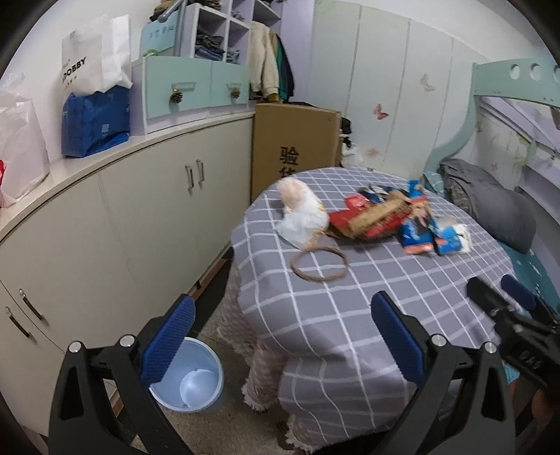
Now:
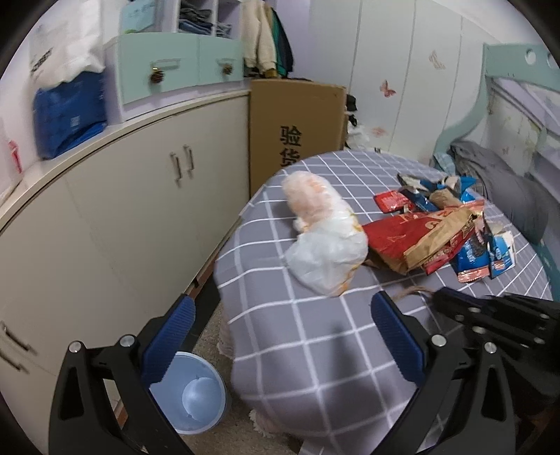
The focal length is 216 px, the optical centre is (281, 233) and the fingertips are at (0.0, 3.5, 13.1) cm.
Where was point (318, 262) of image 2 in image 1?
[296, 228]
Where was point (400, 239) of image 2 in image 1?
[350, 217]
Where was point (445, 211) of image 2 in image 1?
[385, 201]
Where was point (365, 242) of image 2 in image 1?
[326, 218]
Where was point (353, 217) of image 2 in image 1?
[319, 204]
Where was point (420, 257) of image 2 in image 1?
[360, 225]
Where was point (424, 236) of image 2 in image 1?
[364, 213]
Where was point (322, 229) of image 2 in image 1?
[299, 210]
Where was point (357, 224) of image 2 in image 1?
[321, 207]
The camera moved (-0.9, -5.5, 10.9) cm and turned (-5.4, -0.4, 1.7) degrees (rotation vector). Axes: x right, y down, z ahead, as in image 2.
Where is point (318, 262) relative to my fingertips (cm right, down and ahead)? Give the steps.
Match in image 1: (296, 228)
Lens distortion: small
Corrected for the turn = (296, 228) rotated by (5.4, 0.4, -1.7) degrees = (297, 207)
Parallax in y = 207 - 262 = -55 px
Pixels from centre = 207 - 233 = -26 px
Depth = (focal length × move down - pixels from centre × move ahead) / parallax = (216 × (-5.5) - (-26) × 10.9) / (-55) = (-1188 - (-283.4)) / (-55) = -904.6 / (-55) = 16.4 cm
Right of the camera = (x - centre x) × depth / focal length = (318 - 281) × 16.4 / 216 = 2.8 cm
Down from the camera = (y - centre y) × depth / focal length = (262 - 233) × 16.4 / 216 = 2.2 cm
Offset = (right, down, depth) - fingertips = (2.8, 2.2, 16.4) - (0.0, 3.5, 13.1) = (2.8, -1.3, 3.3) cm
Between the fingers? no
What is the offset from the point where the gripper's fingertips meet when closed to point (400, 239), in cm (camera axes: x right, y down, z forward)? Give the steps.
Match in image 1: (350, 217)
Lens distortion: too large to triangulate
Estimated depth ≈ 16.0 cm
Right of the camera ≈ 9.9 cm
Down from the camera ≈ 0.4 cm
Offset = (right, down, depth) - fingertips = (9.9, 0.4, 16.0) - (0.0, 3.5, 13.1) = (9.9, -3.1, 2.9) cm
Between the fingers? no
